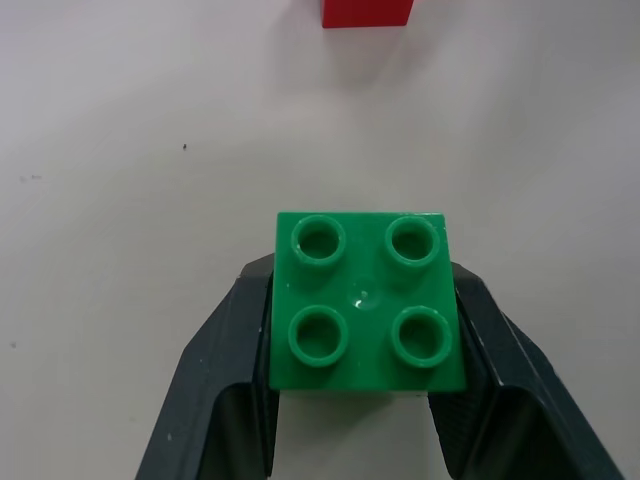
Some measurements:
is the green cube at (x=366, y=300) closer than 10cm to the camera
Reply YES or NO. YES
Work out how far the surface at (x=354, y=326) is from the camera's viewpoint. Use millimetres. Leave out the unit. 70
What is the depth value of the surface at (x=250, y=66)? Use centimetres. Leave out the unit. 13.9
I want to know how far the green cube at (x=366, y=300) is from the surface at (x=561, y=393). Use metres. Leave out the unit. 0.033
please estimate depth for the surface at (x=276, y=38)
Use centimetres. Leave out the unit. 14.4
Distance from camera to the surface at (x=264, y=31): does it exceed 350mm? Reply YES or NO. NO
